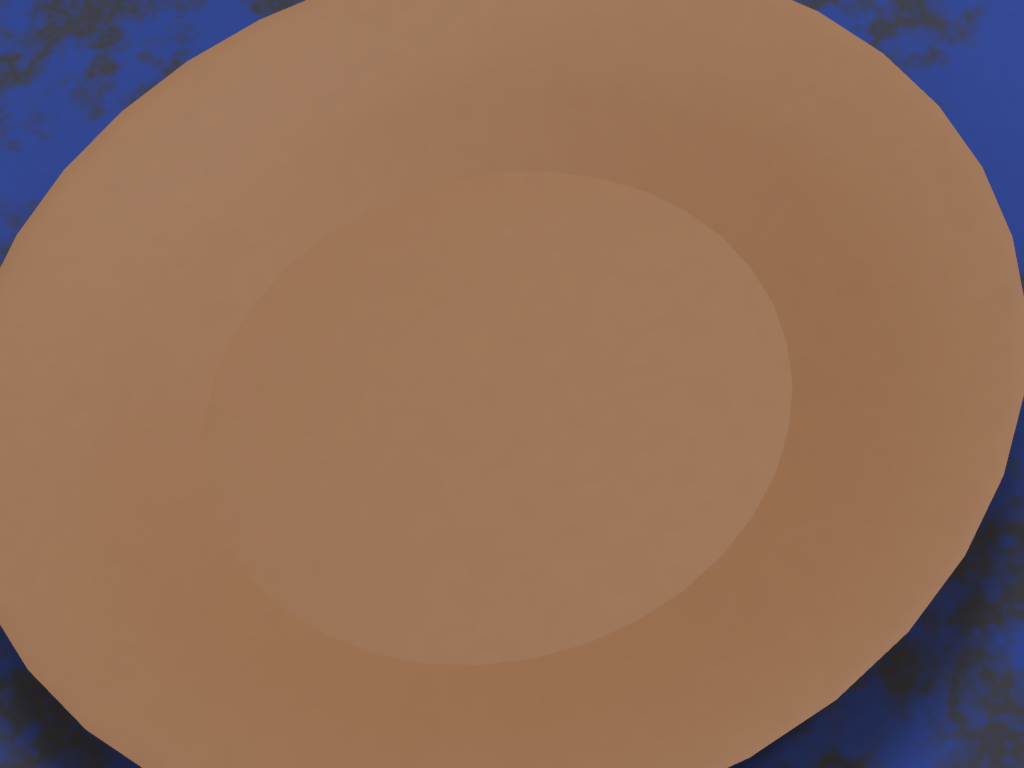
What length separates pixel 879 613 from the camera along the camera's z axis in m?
0.417

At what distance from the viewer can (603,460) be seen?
0.460m

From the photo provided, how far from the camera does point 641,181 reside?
1.617ft

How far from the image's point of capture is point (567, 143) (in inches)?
19.64

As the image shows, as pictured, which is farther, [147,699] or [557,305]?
[557,305]

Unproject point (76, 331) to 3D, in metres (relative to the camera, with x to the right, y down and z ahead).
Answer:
(-0.077, -0.009, 0.482)

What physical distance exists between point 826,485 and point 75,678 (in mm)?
125

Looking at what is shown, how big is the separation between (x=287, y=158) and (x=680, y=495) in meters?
0.104

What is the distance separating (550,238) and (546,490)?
5.4cm

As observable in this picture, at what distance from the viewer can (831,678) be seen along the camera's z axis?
0.410 m

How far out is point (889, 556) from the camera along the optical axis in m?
0.425

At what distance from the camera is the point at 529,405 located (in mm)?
469

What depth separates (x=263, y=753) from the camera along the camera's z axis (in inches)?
16.69

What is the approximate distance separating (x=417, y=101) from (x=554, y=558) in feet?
0.330

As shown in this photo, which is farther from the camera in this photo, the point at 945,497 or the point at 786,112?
the point at 786,112

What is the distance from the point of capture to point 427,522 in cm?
45.9

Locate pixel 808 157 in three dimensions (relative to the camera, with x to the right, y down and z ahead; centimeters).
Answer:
(5.2, -4.0, 48.0)

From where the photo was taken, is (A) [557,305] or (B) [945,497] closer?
(B) [945,497]

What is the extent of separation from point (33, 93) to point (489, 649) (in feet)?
0.541

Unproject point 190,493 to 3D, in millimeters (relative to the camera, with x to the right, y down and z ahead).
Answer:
(-55, 19, 469)

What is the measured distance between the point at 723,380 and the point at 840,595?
2.17 inches
